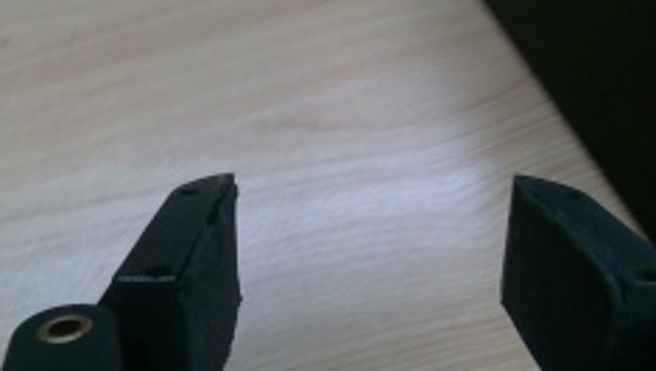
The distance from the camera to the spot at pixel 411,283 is 17.0 cm.
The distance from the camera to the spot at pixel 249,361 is 15.8 cm.
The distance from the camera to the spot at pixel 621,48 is 16.5 cm.
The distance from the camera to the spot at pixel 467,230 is 17.9 cm.
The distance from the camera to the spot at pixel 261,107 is 19.1 cm.
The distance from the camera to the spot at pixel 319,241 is 17.3 cm.
